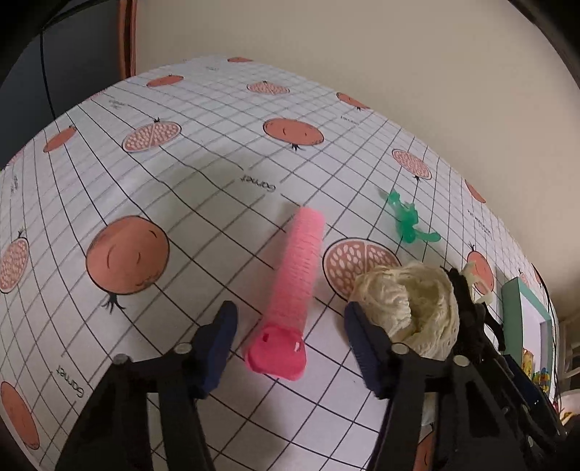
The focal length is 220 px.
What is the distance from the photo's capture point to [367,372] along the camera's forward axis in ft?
0.246

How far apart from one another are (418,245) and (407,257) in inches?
1.02

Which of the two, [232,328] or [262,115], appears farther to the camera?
[262,115]

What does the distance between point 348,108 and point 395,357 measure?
379mm

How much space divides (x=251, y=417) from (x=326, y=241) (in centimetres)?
13.1

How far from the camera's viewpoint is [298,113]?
26.4 cm

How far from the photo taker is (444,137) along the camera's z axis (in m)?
0.319

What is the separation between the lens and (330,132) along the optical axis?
25.4 centimetres

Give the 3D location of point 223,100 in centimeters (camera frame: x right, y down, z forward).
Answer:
(-9.1, -20.7, 25.0)

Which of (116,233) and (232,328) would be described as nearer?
(232,328)

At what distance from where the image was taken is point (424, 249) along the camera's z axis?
19.0cm

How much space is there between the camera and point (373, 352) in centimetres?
7.4

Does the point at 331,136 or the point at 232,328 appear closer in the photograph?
the point at 232,328

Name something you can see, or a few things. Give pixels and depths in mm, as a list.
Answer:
- pink ribbed hair roller (295, 279): 118 mm
- grid-printed tablecloth (188, 203): 156 mm

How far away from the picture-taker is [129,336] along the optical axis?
0.101 m

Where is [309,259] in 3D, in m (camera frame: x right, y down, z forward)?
(0.012, 0.006, 0.128)

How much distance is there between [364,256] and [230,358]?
12.1 cm

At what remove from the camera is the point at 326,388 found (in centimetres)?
11.4
